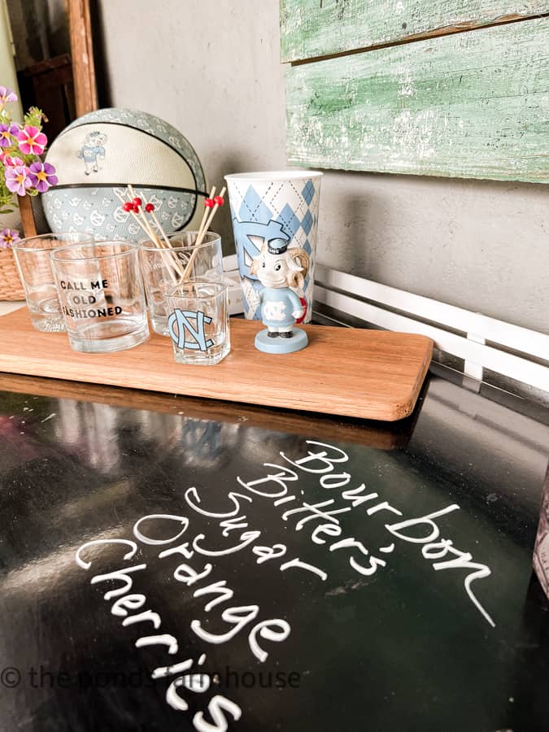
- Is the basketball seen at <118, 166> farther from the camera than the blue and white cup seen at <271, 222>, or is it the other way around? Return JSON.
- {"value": "basketball"}
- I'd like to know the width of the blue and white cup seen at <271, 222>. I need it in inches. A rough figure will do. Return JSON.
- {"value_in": 4}
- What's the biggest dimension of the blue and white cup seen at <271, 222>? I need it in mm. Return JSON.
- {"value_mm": 168}
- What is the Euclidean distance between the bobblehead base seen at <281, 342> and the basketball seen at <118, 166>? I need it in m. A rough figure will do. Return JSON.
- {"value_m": 0.38}
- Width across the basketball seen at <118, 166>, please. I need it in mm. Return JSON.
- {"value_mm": 197}
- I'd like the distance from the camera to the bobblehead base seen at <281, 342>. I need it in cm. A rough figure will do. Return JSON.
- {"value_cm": 89}
